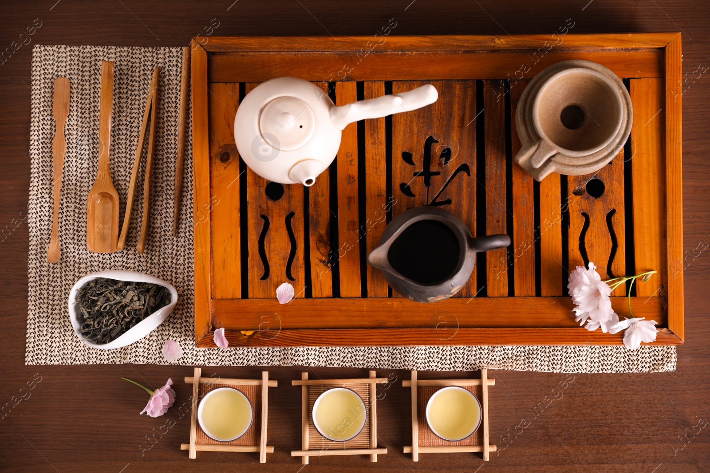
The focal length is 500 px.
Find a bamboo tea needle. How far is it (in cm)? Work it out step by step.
Pixel: (181, 135)
Endpoints: (175, 235), (187, 47)
Apparent span = √((187 − 175)² + (235 − 47)²) = 188 px
True span ≈ 18.0 cm
Depth = focal length × true span ÷ apparent span = 500 × 18.0 ÷ 188 = 47.9 cm
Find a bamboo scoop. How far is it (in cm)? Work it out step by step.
Pixel: (104, 183)
Endpoints: (101, 252), (106, 61)
Apparent span = √((106 − 101)² + (252 − 61)²) = 191 px
True span ≈ 18.5 cm
Depth = focal length × true span ÷ apparent span = 500 × 18.5 ÷ 191 = 48.4 cm
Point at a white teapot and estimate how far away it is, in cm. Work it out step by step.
Pixel: (305, 125)
Endpoints: (237, 142), (437, 93)
Apparent span = √((437 − 237)² + (142 − 93)²) = 206 px
True span ≈ 14.8 cm
Depth = focal length × true span ÷ apparent span = 500 × 14.8 ÷ 206 = 35.9 cm
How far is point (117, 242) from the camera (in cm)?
48.6
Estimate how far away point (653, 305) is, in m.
0.420
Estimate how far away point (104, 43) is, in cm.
49.8
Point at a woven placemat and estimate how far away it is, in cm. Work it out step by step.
Pixel: (179, 249)
Endpoints: (30, 154), (671, 368)
Apparent span = √((671 − 30)² + (368 − 154)²) = 676 px
True span ≈ 66.2 cm
Depth = focal length × true span ÷ apparent span = 500 × 66.2 ÷ 676 = 49.0 cm
